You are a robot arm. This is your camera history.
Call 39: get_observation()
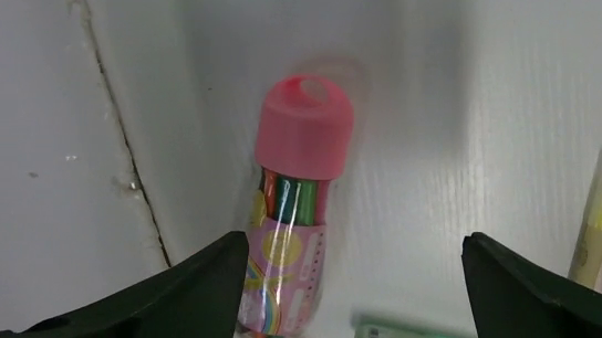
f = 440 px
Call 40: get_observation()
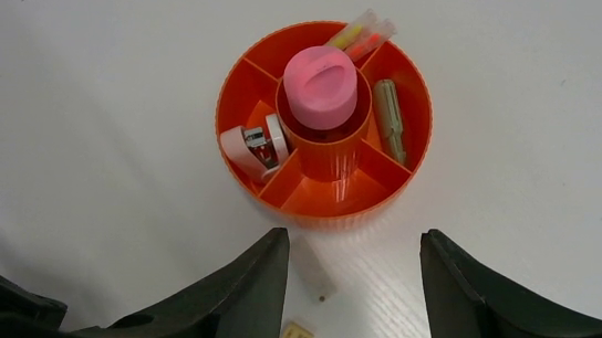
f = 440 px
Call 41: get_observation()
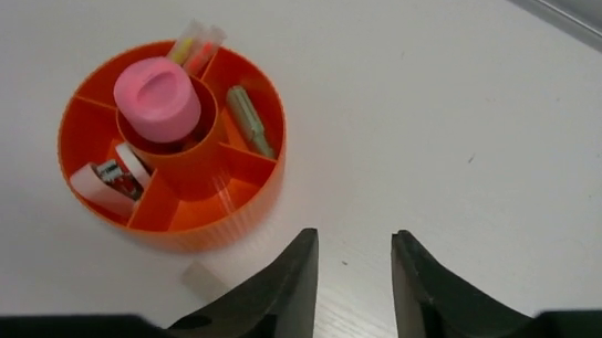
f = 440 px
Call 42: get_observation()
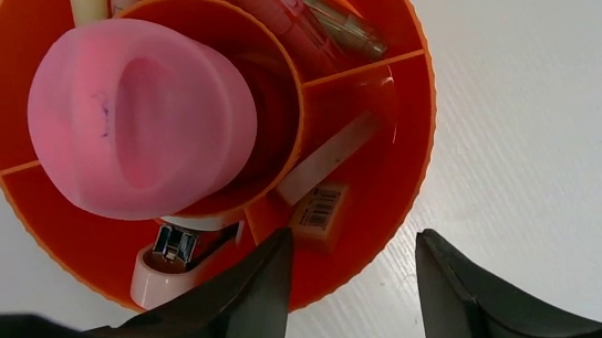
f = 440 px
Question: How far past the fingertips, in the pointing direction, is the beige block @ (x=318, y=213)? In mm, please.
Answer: 19 millimetres

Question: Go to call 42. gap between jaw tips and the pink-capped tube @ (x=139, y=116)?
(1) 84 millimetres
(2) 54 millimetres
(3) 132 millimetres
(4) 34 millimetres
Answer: (1) 84 millimetres

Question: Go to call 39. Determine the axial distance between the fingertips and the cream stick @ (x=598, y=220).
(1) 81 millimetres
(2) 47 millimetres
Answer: (2) 47 millimetres

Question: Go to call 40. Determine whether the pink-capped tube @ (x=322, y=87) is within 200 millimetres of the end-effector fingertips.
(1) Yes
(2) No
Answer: (1) Yes

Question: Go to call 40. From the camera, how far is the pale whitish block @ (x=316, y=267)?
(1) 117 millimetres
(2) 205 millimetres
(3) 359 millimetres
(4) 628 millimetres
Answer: (3) 359 millimetres

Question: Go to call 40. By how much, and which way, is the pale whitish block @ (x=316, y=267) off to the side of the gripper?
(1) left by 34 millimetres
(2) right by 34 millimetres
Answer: (1) left by 34 millimetres

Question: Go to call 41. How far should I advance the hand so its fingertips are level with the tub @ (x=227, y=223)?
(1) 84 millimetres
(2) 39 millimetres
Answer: (1) 84 millimetres

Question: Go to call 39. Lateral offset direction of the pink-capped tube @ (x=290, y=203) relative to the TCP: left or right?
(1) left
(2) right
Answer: (1) left

